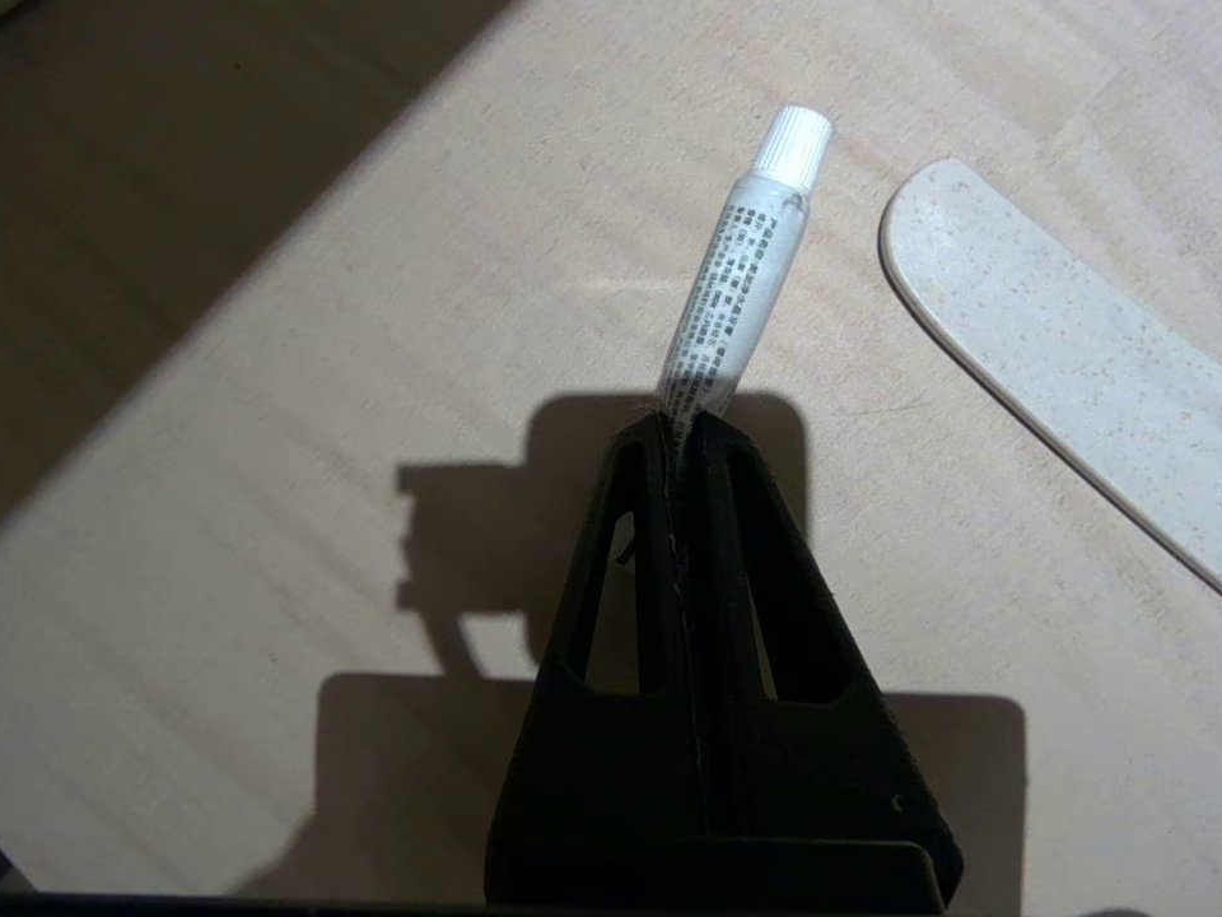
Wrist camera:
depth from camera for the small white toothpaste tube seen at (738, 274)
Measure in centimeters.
12.0 cm

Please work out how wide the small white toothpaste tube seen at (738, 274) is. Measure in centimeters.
1.2 cm

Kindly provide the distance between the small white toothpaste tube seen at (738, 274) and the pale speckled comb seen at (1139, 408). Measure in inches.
2.5 in

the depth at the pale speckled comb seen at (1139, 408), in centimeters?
12.2 cm

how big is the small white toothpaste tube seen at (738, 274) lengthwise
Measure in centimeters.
5.0 cm

